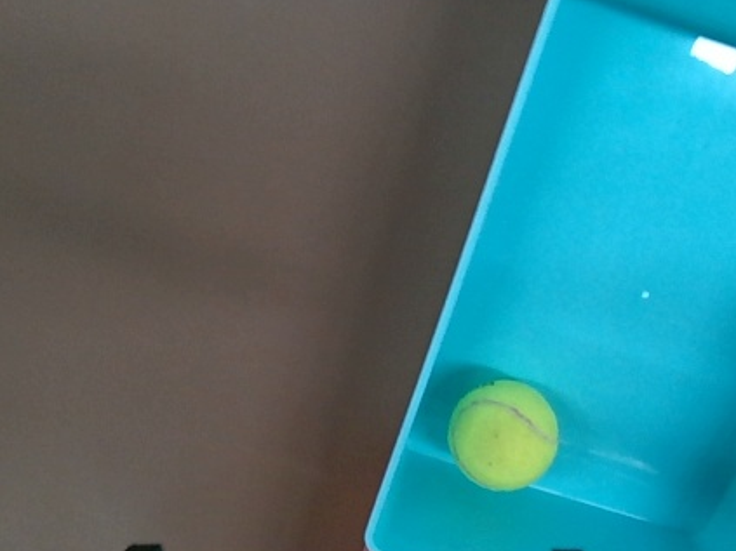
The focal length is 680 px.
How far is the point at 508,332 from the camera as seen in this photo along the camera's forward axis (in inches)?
15.80

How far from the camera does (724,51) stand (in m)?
0.341

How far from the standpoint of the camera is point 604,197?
0.370 m

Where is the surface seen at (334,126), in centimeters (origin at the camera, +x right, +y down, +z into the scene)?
(-1.8, -8.2, 38.0)

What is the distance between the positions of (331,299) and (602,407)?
7.14 inches

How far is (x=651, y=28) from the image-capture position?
344 millimetres

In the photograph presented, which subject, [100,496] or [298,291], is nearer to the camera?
[298,291]

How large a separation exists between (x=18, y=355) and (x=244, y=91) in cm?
23.5

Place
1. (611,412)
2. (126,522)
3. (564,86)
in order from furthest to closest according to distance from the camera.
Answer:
1. (126,522)
2. (611,412)
3. (564,86)

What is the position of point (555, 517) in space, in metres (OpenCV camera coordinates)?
(0.118, 0.152, 0.408)

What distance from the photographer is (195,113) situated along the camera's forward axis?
15.29 inches

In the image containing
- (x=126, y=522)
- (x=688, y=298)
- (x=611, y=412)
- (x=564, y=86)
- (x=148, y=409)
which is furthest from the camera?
(x=126, y=522)

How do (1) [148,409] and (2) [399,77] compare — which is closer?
(2) [399,77]

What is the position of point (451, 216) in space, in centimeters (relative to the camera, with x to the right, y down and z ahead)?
(4.8, -3.3, 38.6)

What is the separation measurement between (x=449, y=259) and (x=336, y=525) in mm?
208

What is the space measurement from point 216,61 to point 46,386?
0.245 metres

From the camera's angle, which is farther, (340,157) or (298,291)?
(298,291)

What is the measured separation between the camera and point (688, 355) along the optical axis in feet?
1.278

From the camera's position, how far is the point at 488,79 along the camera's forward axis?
1.186 feet

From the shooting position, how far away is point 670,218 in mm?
368

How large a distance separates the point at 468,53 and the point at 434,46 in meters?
0.019

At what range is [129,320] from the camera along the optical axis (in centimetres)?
43.3

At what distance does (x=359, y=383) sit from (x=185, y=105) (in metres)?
0.193
